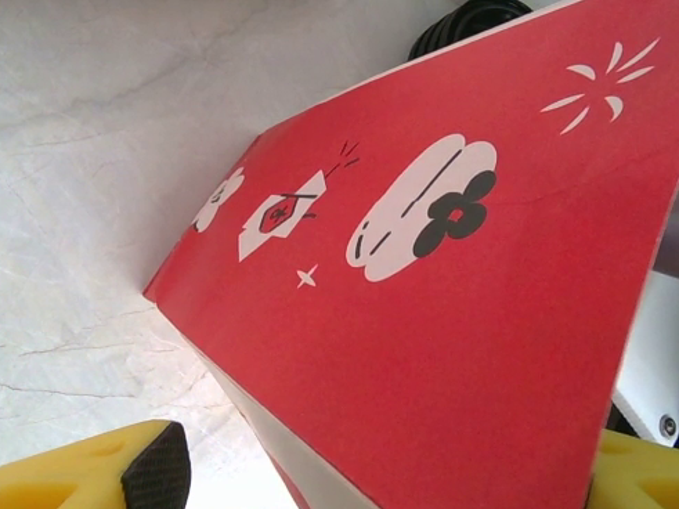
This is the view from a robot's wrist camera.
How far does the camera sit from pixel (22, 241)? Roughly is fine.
25cm.
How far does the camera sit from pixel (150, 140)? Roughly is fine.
28cm.
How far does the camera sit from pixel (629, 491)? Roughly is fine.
6cm.
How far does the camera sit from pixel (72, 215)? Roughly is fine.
26cm.
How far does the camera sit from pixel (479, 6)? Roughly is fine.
31cm.
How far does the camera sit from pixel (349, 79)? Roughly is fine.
33cm.
